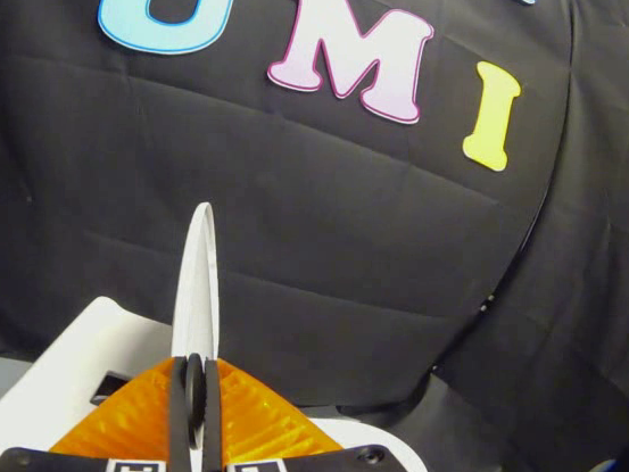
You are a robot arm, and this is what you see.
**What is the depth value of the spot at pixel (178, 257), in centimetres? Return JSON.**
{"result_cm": 82.0}

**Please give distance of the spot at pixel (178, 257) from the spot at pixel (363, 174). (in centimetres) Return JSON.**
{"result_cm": 48.8}

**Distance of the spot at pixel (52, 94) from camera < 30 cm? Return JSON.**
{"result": false}

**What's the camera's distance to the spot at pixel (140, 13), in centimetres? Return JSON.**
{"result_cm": 58.6}

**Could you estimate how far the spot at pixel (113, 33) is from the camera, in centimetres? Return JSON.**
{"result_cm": 58.6}

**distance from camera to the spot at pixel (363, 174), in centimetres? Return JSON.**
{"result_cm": 83.9}

